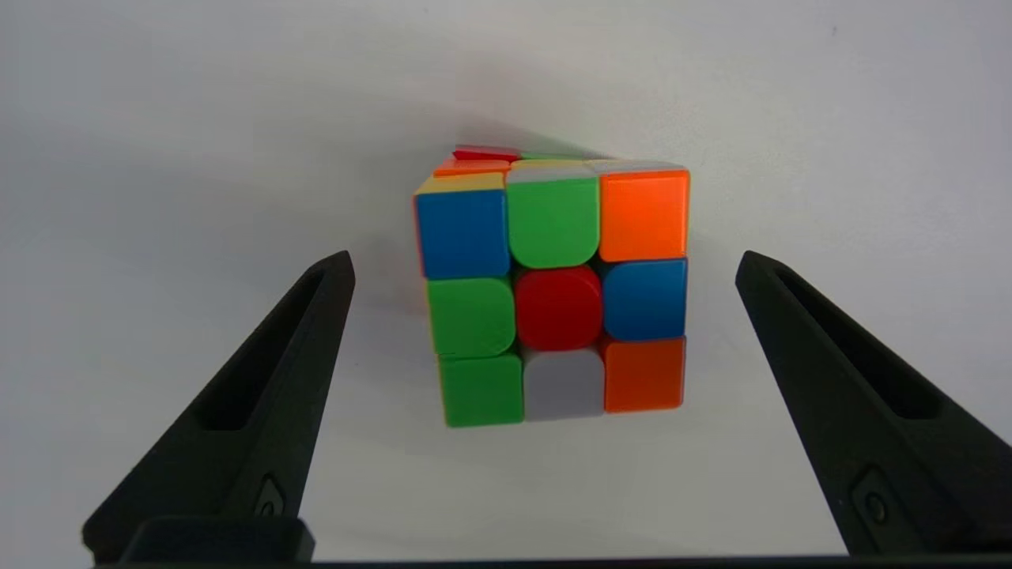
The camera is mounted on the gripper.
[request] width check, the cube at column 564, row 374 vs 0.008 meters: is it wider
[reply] Yep
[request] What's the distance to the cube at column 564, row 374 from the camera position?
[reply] 11.4 centimeters or so.
